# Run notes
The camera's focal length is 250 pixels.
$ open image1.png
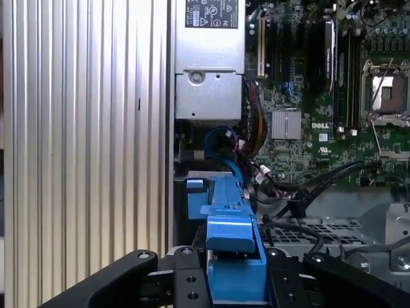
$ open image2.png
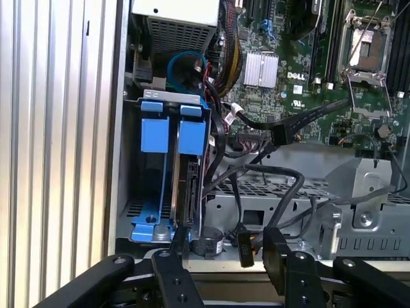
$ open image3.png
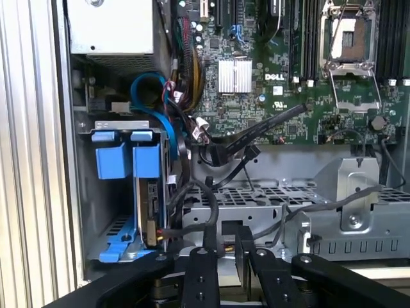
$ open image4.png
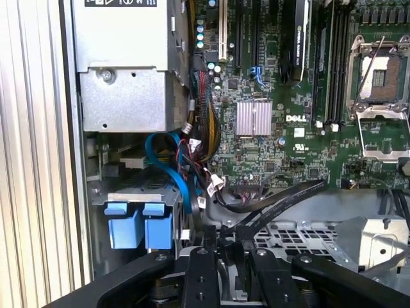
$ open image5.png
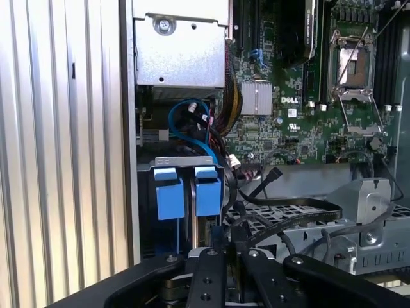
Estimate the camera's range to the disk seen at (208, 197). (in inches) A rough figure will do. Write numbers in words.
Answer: Eight inches.
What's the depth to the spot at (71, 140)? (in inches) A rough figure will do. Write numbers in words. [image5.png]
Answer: Twelve inches.
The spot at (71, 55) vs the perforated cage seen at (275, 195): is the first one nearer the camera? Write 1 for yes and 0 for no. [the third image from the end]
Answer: 1
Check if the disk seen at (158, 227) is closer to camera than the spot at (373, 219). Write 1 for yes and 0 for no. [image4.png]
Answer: 1
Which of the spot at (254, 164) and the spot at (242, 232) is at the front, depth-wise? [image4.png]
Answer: The spot at (242, 232).
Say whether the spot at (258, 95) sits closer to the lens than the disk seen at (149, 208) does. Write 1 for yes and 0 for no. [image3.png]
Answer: 0
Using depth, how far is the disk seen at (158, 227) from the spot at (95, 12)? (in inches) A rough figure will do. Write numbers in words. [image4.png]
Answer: Six inches.
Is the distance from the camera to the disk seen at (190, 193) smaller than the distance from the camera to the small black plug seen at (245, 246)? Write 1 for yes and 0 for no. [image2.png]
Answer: 0
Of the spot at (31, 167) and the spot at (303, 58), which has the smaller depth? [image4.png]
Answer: The spot at (303, 58).
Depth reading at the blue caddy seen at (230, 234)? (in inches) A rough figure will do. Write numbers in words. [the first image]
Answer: Four inches.
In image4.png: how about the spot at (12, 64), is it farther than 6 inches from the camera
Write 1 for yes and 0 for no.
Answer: 1
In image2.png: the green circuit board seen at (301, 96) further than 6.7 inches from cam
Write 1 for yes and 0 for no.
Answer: 1
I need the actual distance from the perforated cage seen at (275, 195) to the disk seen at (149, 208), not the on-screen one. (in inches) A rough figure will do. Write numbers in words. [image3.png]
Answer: Seven inches.
